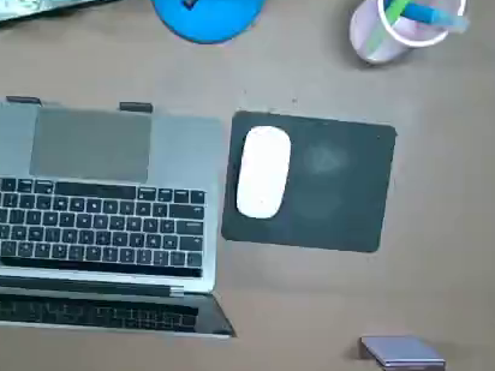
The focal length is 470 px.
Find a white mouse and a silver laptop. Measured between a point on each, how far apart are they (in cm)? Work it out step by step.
White mouse: at (267, 143), depth ≈ 56.2 cm
Silver laptop: at (85, 211), depth ≈ 53.0 cm
Offset across the image ≈ 22.8 cm
Depth offset = 56.2 − 53.0 = 3.2 cm
Total distance = √(offset across the image² + depth offset²) = √(22.8² + 3.2²) = 23.0 cm
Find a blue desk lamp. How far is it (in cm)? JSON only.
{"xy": [208, 1], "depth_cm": 54.8}
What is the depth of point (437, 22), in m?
0.474
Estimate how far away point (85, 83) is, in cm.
56.9
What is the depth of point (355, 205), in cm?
59.8
